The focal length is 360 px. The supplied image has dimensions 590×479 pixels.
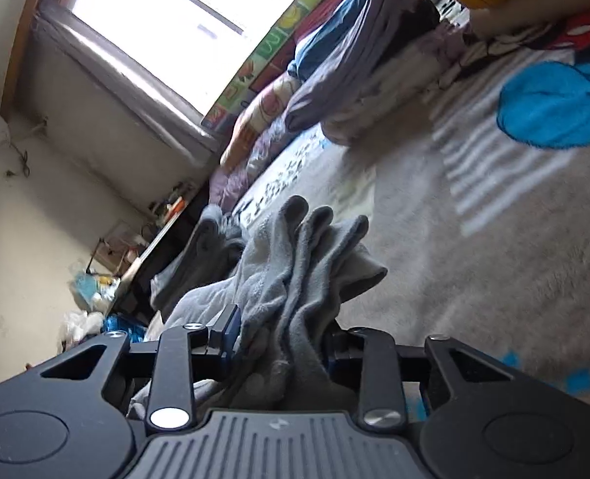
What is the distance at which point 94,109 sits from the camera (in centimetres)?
194.1

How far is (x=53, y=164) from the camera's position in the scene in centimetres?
213.8

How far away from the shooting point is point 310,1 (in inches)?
54.47

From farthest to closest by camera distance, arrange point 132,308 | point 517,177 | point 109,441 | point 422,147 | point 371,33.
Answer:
point 132,308, point 371,33, point 422,147, point 517,177, point 109,441

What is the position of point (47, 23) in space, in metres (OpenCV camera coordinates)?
(-1.501, -1.318, 1.538)

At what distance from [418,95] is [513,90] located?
0.657ft

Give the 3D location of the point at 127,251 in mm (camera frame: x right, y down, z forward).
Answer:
(-1034, 79, 2083)

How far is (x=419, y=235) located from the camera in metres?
0.225

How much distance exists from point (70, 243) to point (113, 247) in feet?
0.952

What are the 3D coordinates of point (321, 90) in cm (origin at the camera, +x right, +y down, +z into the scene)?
(3.6, -19.8, 45.4)

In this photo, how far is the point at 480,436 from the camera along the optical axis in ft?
0.161

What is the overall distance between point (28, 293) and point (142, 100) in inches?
50.39

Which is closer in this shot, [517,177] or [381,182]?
[517,177]

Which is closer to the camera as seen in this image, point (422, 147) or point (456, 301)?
point (456, 301)

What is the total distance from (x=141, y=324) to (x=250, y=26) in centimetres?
159.7

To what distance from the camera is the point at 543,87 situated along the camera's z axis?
0.181 meters

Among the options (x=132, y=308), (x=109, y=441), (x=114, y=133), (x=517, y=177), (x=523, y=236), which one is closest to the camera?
(x=109, y=441)

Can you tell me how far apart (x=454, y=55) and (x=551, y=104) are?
0.242 metres

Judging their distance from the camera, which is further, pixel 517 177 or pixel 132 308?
pixel 132 308

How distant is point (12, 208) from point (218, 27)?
66.65 inches

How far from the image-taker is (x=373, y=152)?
41.4 cm

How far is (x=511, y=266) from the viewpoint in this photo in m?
0.140

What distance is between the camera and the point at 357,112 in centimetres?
46.5
